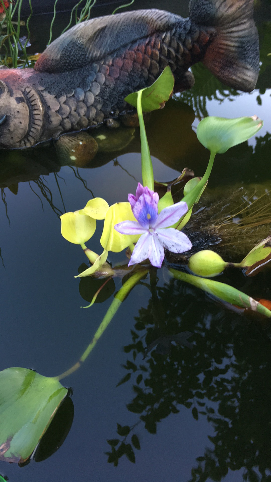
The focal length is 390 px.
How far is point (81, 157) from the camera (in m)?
0.46
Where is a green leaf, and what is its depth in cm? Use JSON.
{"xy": [226, 132], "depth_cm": 29.3}
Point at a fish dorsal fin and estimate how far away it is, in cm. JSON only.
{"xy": [103, 38], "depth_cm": 47.8}
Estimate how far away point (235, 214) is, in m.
0.35
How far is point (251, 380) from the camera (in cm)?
26.9
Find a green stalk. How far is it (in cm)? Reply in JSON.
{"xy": [106, 318], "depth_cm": 28.4}
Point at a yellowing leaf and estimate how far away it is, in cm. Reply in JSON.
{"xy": [111, 233], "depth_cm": 28.6}
